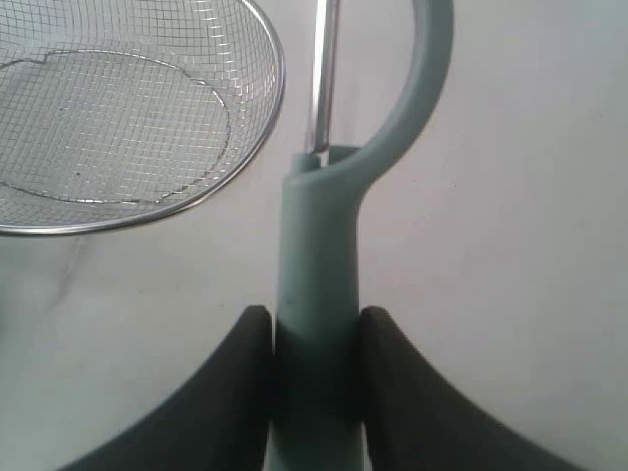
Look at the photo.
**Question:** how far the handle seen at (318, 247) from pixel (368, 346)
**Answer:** I get 0.9 inches.

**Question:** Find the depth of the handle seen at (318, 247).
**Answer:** It's roughly 4.1 inches from the lens.

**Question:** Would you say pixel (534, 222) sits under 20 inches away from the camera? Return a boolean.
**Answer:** true

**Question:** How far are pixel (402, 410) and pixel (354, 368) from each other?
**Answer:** 1.2 inches or so.

